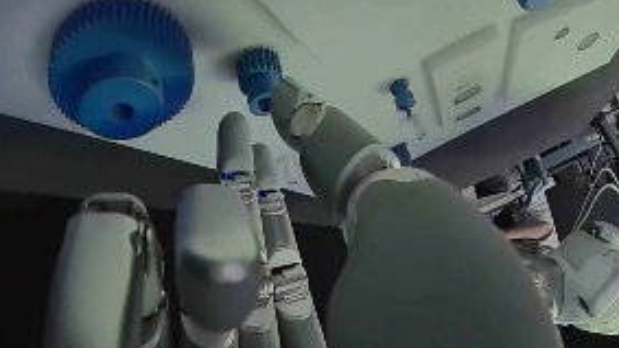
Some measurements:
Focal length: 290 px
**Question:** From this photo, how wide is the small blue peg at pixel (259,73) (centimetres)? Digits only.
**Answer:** 2.0

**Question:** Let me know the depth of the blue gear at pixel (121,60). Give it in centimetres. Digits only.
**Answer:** 8.1

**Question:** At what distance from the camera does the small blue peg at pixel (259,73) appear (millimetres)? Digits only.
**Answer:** 123

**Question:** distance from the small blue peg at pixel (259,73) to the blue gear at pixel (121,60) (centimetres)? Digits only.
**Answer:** 5.9

